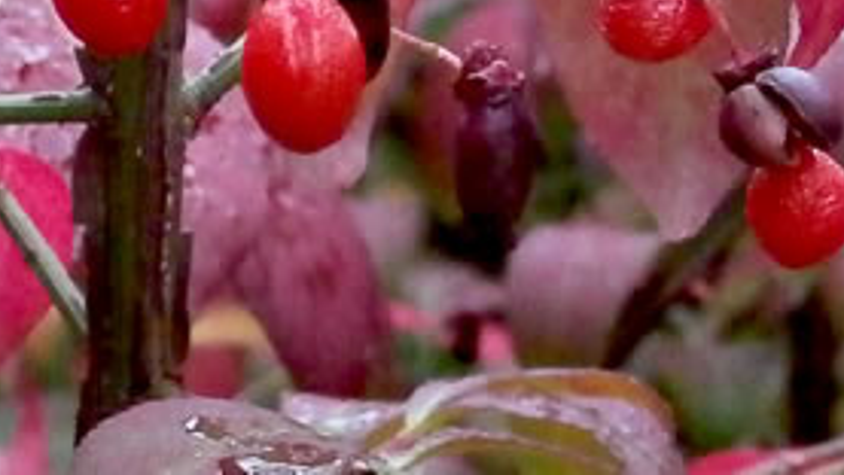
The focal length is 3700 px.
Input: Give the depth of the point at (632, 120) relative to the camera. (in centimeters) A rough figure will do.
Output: About 22cm
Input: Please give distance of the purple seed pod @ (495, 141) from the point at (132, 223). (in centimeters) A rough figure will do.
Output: About 2cm
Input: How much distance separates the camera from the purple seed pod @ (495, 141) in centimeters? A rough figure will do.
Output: About 19cm
